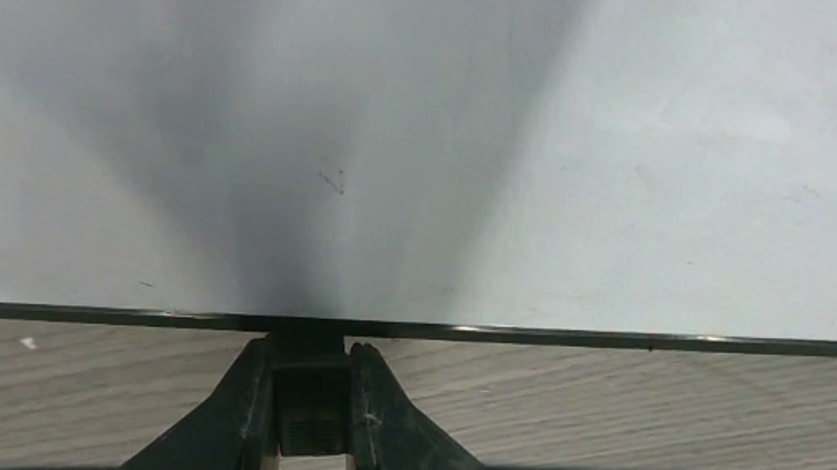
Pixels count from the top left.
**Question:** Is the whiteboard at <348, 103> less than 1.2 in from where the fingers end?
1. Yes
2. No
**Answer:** 2

